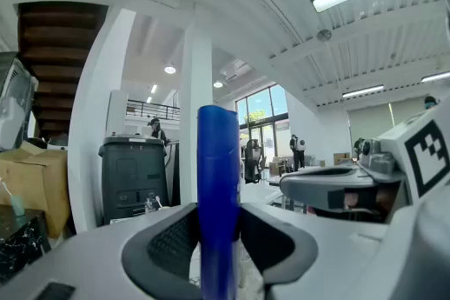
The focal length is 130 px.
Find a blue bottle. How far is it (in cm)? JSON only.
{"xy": [219, 205], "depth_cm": 8.4}
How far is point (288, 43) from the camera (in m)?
1.706
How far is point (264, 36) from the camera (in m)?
1.645
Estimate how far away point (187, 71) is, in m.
1.095
